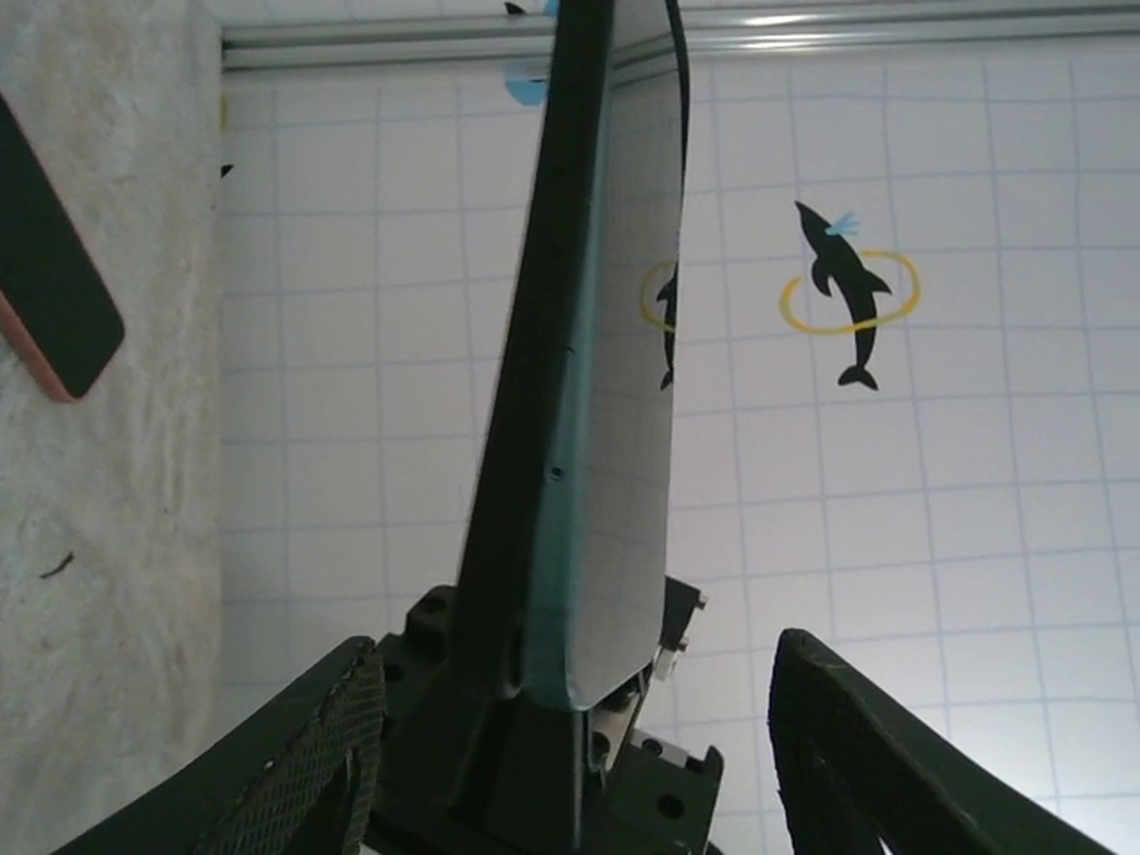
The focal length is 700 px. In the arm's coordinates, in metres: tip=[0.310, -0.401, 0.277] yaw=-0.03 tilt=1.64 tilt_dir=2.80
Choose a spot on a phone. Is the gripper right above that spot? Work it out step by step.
Phone: pixel (61, 321)
Spot straight below the gripper: left of the picture
Error right in the picture: about -0.274 m, ignoring height (the point only appears right of the landing spot because of the viewpoint)
Error up in the picture: about 0.122 m
Picture right, in the arm's axes = (cos(yaw), sin(yaw)) = (cos(-0.03), sin(-0.03)) = (1.000, -0.030)
Picture up, in the arm's axes = (-sin(yaw), cos(yaw)) = (0.030, 1.000)
Move = error right * picture right + error up * picture up = -0.274 * (1.000, -0.030) + 0.122 * (0.030, 1.000) = (-0.270, 0.130) m
New position = tip + move = (0.310, -0.401) + (-0.270, 0.130) = (0.040, -0.271) m
Length of the move = sqrt((-0.270)^2 + 0.130^2) = 0.300 m
Lined up (within 0.02 m)? 0.300 >= 0.02, so no
